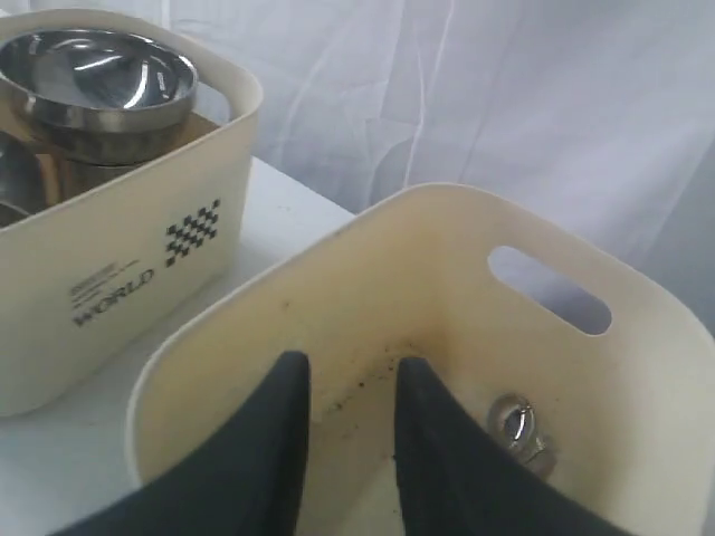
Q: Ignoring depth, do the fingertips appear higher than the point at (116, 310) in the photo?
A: No.
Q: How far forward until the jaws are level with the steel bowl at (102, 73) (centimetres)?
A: Still 29.2 cm.
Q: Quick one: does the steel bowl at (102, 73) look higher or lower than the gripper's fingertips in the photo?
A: The steel bowl at (102, 73) is higher in the photo.
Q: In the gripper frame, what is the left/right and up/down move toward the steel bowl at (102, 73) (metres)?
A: Shift 0.167 m to the left and 0.050 m up.
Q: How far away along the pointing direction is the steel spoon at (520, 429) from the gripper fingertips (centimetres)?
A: Approximately 19.6 cm.
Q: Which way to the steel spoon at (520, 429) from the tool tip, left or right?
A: Going by the photo, right.
